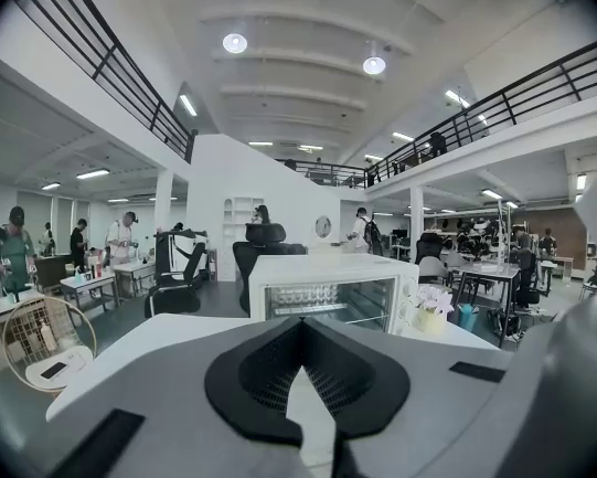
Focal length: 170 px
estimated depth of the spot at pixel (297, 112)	5.94 meters
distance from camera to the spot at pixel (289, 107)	5.67 meters
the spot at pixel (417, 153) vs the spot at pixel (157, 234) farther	the spot at pixel (417, 153)
